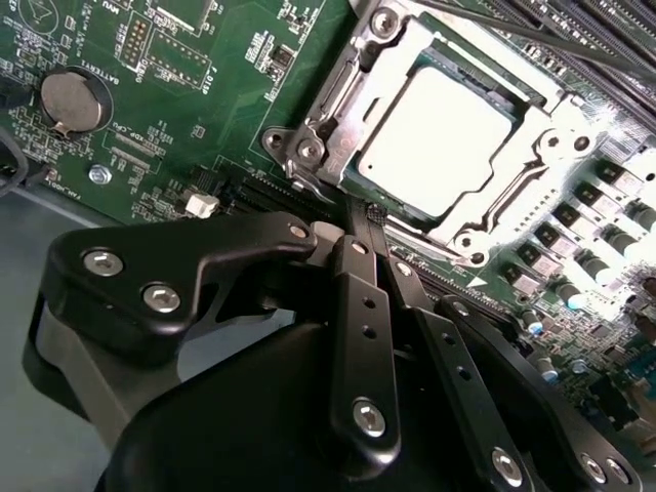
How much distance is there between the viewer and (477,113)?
13.2cm

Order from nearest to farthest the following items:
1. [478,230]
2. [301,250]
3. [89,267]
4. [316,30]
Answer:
[89,267]
[301,250]
[316,30]
[478,230]

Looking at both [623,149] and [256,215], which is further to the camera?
[623,149]

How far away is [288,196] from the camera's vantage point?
0.514 ft

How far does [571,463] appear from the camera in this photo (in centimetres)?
7.7

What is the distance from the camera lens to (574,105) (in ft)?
0.434

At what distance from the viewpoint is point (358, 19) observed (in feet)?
0.415

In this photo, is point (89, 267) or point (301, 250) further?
point (301, 250)

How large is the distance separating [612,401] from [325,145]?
7.10 inches

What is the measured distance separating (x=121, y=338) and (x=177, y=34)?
0.106 metres

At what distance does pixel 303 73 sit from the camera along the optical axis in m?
0.135

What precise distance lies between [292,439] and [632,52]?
0.498 feet

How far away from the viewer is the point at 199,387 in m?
0.064

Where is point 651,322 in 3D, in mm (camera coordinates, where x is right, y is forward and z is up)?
(144, 178, -35)

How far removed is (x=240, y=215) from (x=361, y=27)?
0.229 feet

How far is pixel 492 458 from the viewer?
0.214 ft

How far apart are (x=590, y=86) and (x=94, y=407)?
0.537 feet

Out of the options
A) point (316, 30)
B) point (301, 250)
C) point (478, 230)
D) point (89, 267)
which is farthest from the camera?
point (478, 230)

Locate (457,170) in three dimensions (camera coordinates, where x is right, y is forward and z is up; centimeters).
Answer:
(4.6, 14.2, 2.6)

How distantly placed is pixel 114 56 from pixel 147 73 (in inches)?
0.45

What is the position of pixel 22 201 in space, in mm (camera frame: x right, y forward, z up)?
(-115, 152, 16)

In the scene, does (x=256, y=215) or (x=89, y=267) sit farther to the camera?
(x=256, y=215)

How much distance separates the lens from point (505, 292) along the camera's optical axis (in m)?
0.176
